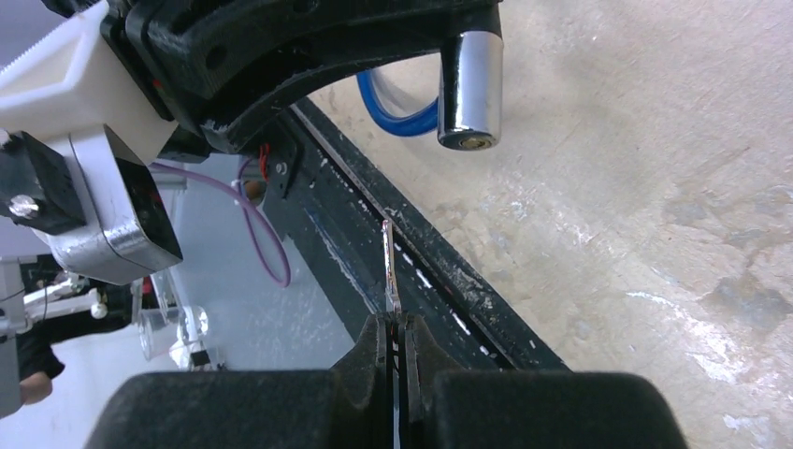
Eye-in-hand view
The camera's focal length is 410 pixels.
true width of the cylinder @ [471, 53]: 23 mm
